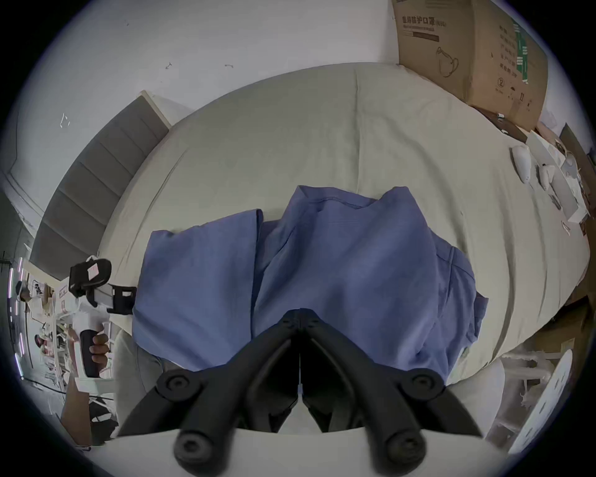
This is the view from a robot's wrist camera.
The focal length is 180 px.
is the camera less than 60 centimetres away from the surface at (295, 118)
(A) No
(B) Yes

(B)

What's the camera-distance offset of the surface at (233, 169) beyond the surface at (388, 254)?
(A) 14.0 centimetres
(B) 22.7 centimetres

(A)

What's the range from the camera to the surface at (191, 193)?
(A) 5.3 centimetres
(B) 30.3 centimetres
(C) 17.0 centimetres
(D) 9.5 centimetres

(B)

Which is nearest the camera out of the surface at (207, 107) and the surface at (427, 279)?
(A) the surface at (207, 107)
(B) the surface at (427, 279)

(B)

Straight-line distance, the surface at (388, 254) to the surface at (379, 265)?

1.4 centimetres

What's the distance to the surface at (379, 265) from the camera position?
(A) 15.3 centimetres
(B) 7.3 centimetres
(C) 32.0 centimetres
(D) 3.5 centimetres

(A)

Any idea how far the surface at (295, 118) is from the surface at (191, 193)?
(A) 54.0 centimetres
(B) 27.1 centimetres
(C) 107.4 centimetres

(B)

